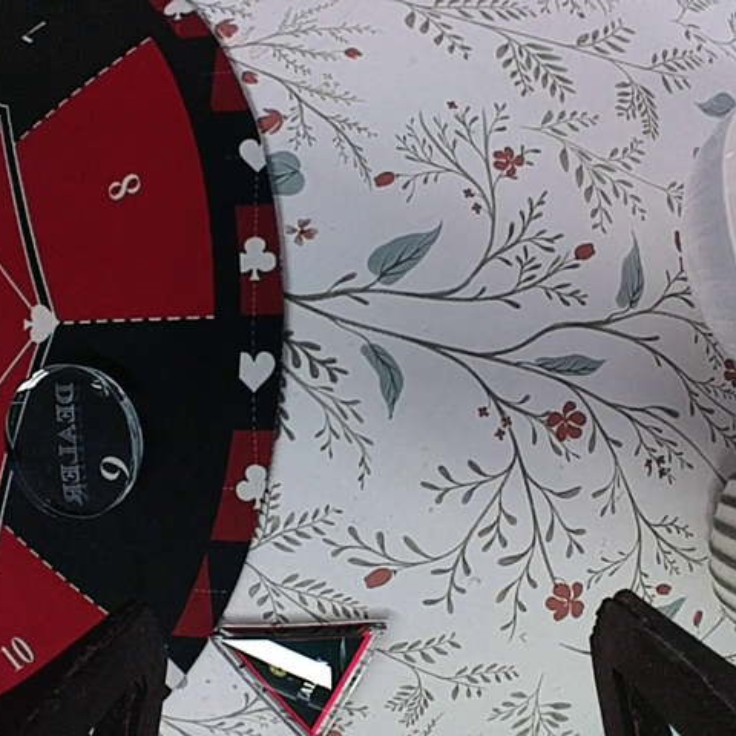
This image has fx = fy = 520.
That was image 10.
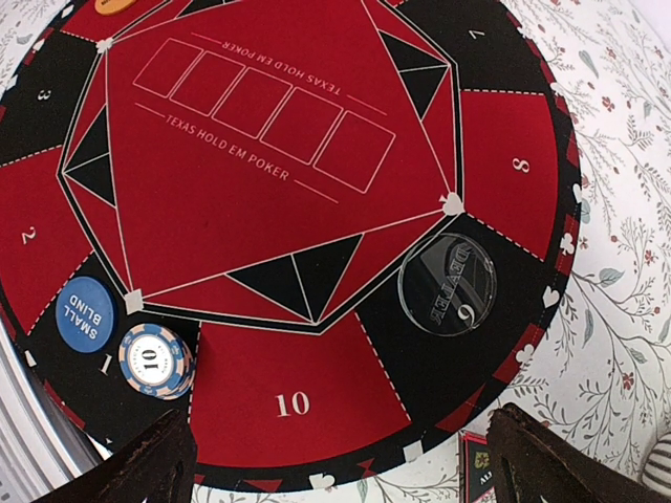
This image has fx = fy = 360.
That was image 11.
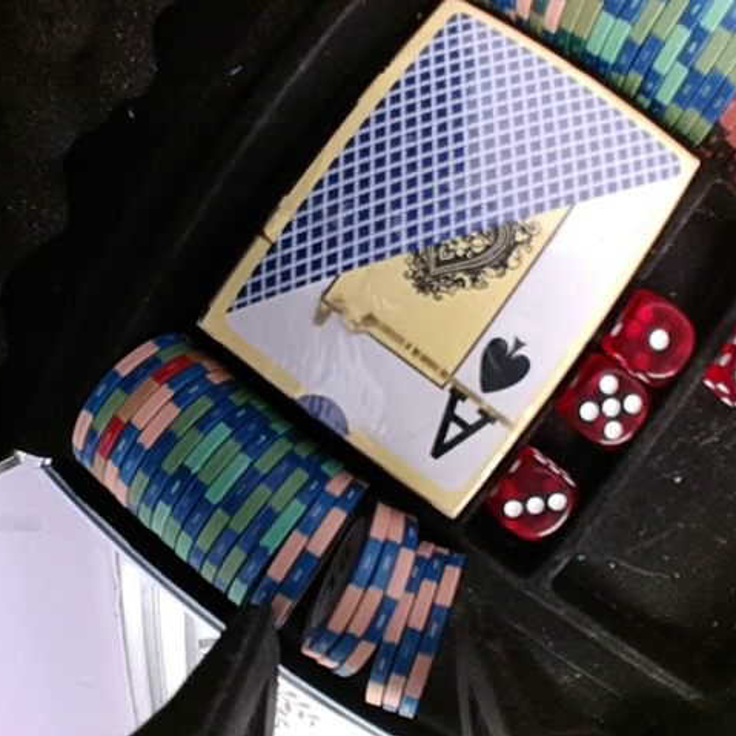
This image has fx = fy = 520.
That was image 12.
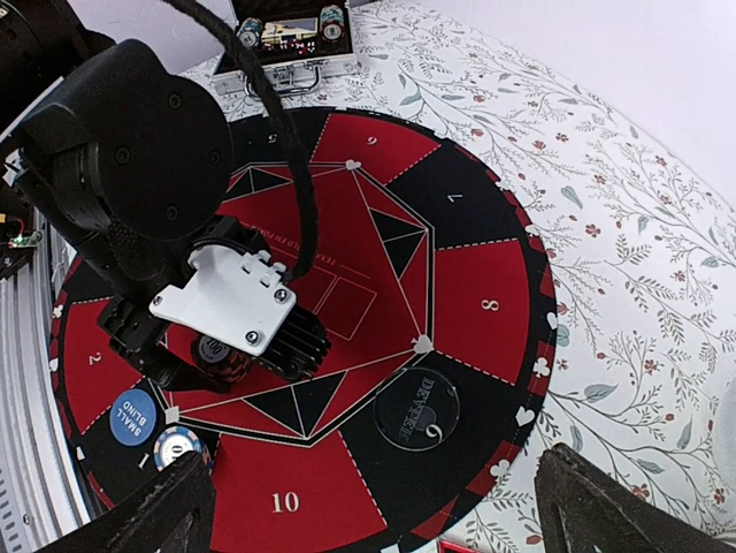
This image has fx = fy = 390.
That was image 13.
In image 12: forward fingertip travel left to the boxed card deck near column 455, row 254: 32 mm
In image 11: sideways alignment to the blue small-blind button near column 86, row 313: left: 155 mm
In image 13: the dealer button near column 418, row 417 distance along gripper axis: 126 mm
